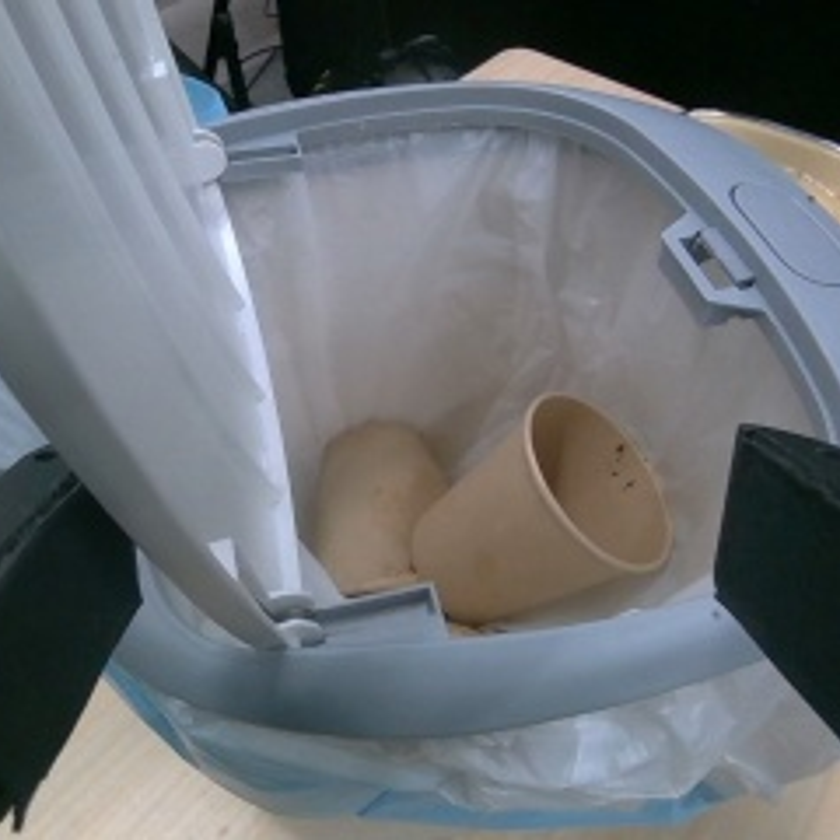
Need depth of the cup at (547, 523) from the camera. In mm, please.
roughly 265 mm
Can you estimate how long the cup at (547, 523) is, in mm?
roughly 100 mm
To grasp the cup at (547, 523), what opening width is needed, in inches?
roughly 2.5 in
